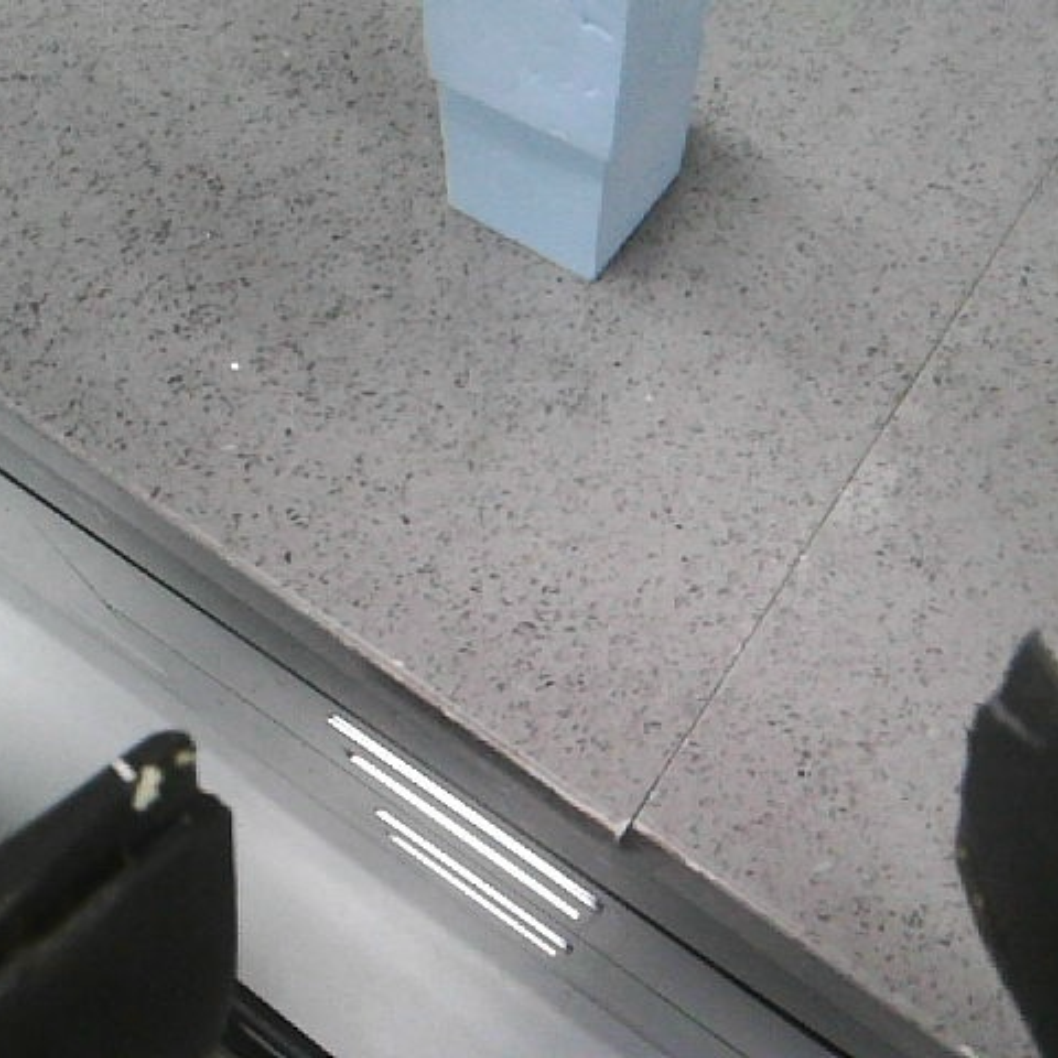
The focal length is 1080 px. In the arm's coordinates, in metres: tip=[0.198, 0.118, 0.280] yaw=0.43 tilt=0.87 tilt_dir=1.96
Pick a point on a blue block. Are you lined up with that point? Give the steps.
Blue block: at (565, 93)
Where the gripper would land if lowered vertically: (555, 977)
Error right in the picture ≈ 0.001 m
Error up in the picture ≈ 0.214 m
Picture right, in the arm's axes = (cos(yaw), sin(yaw)) = (cos(0.43), sin(0.43)) = (0.909, 0.417)
Picture up, in the arm's axes = (-sin(yaw), cos(yaw)) = (-0.417, 0.909)
Move = error right × picture right + error up × picture up = 0.001 × (0.909, 0.417) + 0.214 × (-0.417, 0.909) = (-0.088, 0.195) m
Target = tip + move = (0.198, 0.118) + (-0.088, 0.195) = (0.110, 0.313) m
Distance to move = √((-0.088)² + 0.195²) = 0.214 m
Lined up (within 0.02 m)? 0.214 ≥ 0.02, so no
